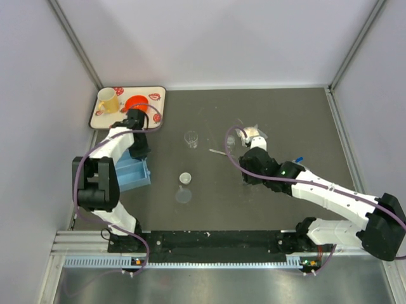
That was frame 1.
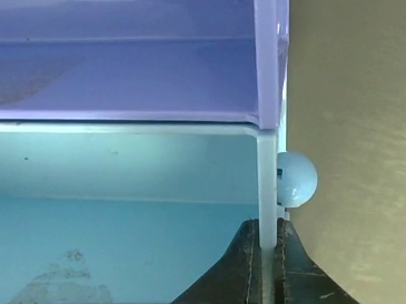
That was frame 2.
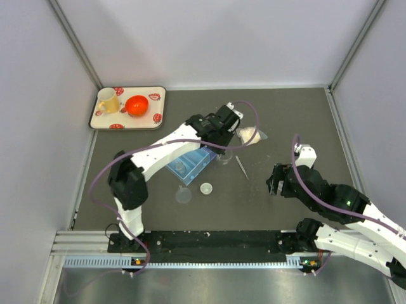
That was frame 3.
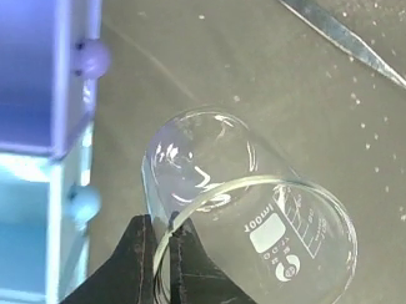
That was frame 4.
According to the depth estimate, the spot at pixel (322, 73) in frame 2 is 16.4 centimeters from the camera.
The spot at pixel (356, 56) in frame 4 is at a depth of 27.0 centimeters.
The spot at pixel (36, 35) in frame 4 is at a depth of 25.8 centimeters.
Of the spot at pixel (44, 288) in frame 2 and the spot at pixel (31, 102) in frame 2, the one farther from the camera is the spot at pixel (44, 288) in frame 2.
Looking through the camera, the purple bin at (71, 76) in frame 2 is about 13.7 centimeters away.
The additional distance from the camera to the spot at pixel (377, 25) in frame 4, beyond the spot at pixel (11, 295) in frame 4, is 3.8 centimeters.
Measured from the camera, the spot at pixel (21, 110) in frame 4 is 26.2 centimeters away.
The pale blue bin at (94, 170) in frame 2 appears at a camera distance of 19.1 centimeters.
